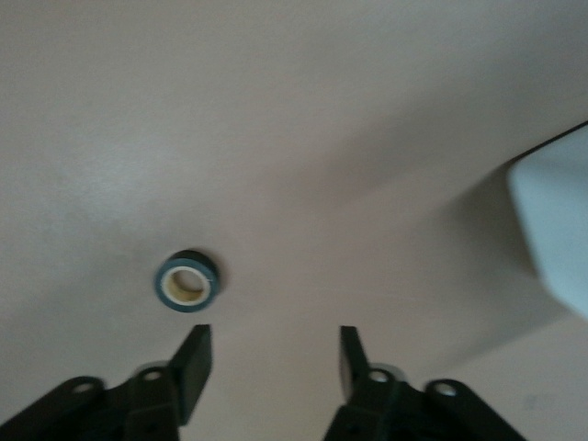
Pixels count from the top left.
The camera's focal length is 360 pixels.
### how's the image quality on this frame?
Dim and slightly soft

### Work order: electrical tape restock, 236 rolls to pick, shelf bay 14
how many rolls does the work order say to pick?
The work order says to pick 236 rolls.

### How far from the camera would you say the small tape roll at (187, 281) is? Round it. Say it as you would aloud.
thirty-two centimetres

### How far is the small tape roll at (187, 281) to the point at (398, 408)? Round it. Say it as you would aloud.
twenty-five centimetres

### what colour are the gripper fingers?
Black

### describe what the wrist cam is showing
A small roll of tape sits on a plain pale surface ahead of two gripper fingers, with a light rounded-corner object partly in view at the right edge.

